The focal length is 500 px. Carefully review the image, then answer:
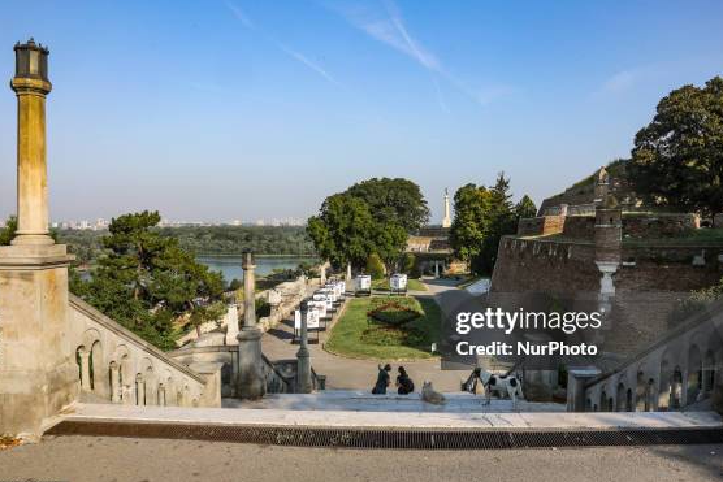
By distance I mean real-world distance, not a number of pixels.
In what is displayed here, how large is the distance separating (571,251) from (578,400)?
15180mm

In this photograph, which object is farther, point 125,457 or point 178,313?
point 178,313

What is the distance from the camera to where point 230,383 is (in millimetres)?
8182

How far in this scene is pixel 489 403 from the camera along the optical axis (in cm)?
949

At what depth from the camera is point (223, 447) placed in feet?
13.0

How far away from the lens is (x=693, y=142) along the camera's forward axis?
2423cm

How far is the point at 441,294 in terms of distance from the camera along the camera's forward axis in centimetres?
3537

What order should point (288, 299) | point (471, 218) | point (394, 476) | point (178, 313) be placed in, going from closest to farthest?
point (394, 476), point (178, 313), point (288, 299), point (471, 218)

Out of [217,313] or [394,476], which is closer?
[394,476]

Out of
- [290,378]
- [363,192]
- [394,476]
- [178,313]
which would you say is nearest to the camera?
[394,476]

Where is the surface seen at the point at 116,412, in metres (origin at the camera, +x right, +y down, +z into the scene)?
(-2.22, 1.56, 4.54)

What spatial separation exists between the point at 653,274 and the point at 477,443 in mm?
16664

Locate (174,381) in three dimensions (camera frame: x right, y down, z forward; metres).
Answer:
(-2.34, 1.76, 6.25)

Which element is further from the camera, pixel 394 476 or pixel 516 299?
pixel 516 299

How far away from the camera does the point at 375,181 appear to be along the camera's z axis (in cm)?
7189

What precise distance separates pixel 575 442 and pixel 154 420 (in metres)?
3.59

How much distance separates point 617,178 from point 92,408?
1547 inches

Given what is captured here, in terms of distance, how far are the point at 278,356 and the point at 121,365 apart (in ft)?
46.5

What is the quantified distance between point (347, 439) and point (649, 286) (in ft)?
56.0

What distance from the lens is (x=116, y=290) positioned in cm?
1960

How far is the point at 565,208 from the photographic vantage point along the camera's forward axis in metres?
28.6

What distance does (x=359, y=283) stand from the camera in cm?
3421

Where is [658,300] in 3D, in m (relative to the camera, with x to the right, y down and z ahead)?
(10.38, 2.09, 17.17)
